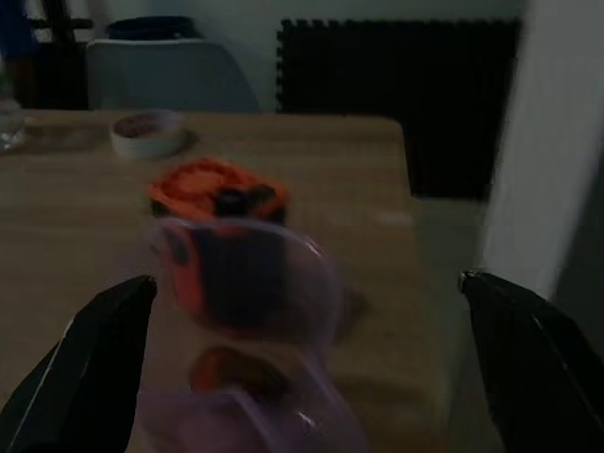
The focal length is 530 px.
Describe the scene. A dim, blurry view shows a wooden table with a few objects on it, including an orange and black item and a see-through pinkish object close to the camera. A pale chair stands behind the table, and a black panel with a notched edge is in the background. Two dark gripper fingers reach in from the lower sides.
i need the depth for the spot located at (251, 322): I'd say 0.313 metres.
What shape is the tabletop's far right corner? Rounded
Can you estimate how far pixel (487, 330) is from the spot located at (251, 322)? Approximately 0.224 metres.
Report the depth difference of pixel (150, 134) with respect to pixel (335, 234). Around 0.151 metres deeper.
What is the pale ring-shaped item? Looks like a roll of tape
